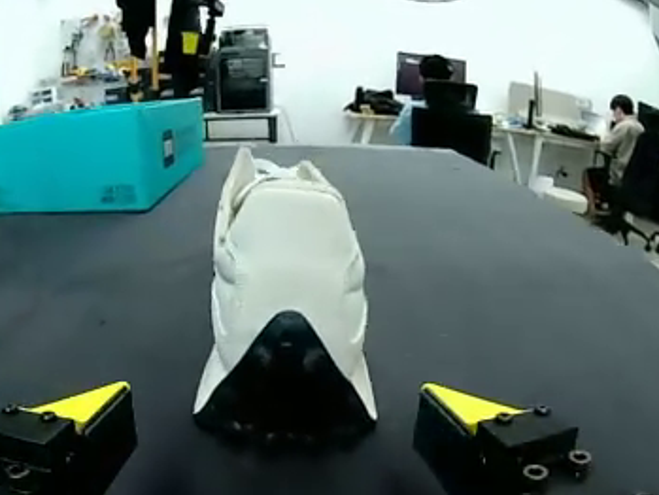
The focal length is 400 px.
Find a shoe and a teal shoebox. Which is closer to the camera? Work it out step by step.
Shoe: at (287, 373), depth: about 15.1 cm
Teal shoebox: at (116, 155), depth: about 48.4 cm
Compare the depths: 15.1 < 48.4
Closer to the camera: shoe
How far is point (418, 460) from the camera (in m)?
0.16
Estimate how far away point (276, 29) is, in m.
2.88
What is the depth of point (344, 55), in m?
2.93
